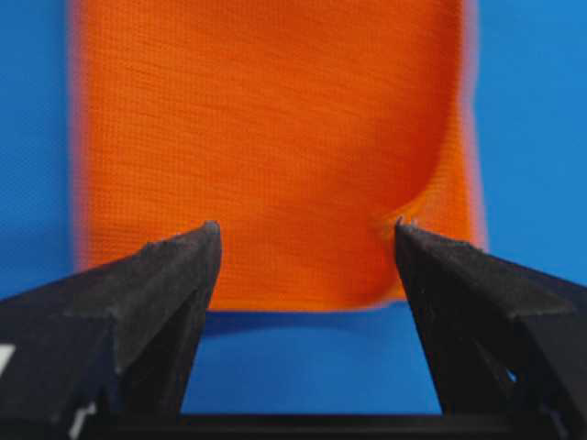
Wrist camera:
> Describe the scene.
An orange cloth lies on a plain blue surface, with its right side looking folded or uneven near the lower corner. Two black gripper fingers reach in from the bottom left and bottom right. The cloth runs out of the top of the photo.
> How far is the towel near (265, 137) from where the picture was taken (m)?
0.213 meters
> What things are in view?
An orange cloth on a blue surface and two black gripper fingers are in view.
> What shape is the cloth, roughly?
Roughly rectangular
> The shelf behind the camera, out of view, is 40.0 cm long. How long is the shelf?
The shelf is 40.0 cm long.
